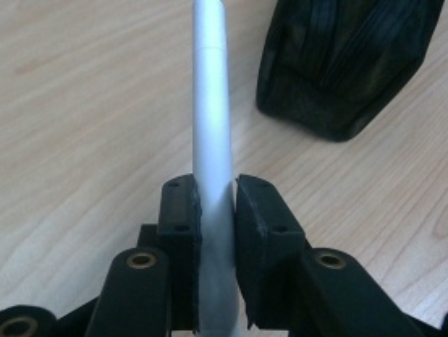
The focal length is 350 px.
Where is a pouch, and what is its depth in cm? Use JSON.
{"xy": [345, 60], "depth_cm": 15.0}
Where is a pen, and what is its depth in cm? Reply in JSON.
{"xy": [209, 122], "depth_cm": 11.6}
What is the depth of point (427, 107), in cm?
20.0
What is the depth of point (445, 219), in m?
0.169
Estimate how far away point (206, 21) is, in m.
0.132
